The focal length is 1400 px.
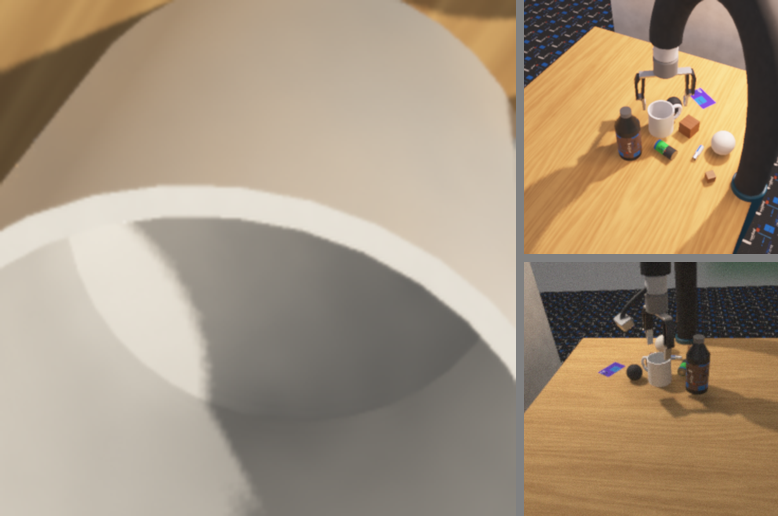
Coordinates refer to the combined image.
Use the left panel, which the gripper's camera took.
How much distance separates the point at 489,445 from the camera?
7.42 inches

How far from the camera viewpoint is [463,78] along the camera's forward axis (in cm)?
18.7

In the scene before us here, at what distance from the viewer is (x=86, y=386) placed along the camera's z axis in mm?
210

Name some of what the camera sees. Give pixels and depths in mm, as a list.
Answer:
- mug [281,376]: 225 mm

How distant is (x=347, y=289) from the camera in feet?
0.71

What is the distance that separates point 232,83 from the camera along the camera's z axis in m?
0.16
